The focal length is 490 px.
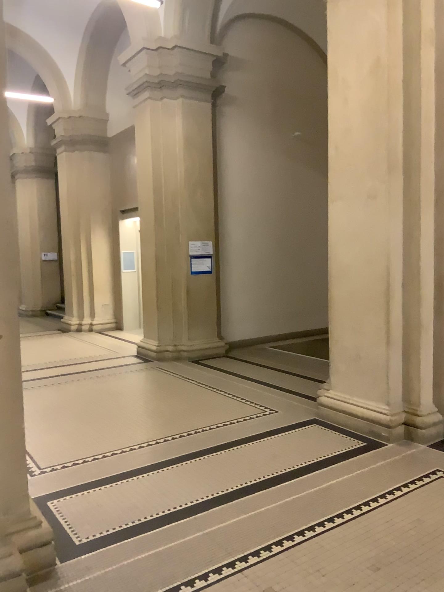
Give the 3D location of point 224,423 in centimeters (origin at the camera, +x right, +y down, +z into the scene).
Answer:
(3, 122, 452)

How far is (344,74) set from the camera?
4312 millimetres

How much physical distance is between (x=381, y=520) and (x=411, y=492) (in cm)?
43

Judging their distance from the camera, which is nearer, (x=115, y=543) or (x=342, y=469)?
(x=115, y=543)

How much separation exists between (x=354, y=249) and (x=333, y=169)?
77cm

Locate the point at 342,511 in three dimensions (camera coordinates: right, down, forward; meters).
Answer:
(0.72, 1.32, 2.93)

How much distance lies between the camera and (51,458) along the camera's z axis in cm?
380

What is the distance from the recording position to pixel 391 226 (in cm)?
411

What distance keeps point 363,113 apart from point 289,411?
279cm

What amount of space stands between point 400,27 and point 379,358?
270 cm

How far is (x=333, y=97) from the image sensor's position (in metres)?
4.42

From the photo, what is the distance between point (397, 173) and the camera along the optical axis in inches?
159

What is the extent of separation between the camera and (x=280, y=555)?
253 centimetres

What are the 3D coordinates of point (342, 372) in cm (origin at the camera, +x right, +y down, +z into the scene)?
(112, 76, 454)

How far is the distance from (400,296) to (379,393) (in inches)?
33.7

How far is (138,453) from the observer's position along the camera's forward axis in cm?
388

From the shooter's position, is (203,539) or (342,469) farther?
(342,469)

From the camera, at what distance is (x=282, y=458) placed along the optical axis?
3.74 metres

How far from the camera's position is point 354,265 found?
4340 mm

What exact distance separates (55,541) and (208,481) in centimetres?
106
